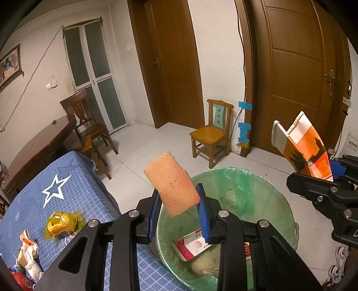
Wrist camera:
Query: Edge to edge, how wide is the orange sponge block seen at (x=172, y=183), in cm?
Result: 2.6cm
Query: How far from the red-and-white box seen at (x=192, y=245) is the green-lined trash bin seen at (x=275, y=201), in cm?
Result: 19.0cm
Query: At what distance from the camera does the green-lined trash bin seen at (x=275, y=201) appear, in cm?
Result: 19.8cm
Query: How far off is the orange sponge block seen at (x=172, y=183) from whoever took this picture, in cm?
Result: 10.0cm
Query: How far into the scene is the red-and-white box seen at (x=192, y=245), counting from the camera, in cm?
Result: 24.4cm
